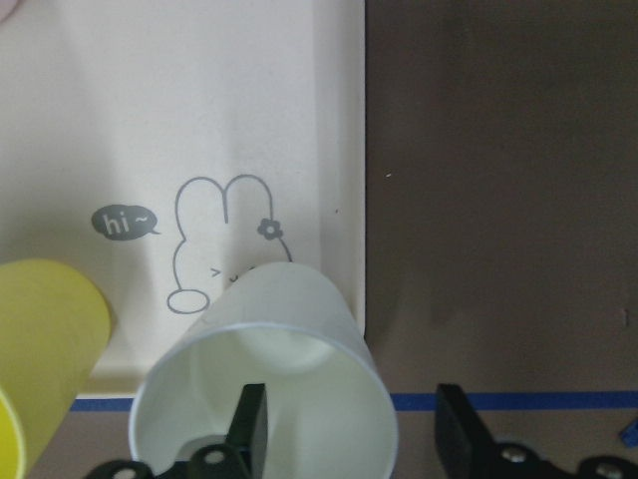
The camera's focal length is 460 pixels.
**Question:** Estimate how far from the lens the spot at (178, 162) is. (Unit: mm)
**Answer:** It's 193mm away.

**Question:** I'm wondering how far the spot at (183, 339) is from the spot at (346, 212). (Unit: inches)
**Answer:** It comes to 3.6in.

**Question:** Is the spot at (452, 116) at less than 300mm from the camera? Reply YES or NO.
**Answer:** YES.

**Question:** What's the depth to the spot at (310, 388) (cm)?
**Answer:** 20.5cm, roughly.

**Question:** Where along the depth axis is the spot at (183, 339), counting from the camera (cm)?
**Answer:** Estimated at 13.1cm.

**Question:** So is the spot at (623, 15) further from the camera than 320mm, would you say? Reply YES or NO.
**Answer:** NO.

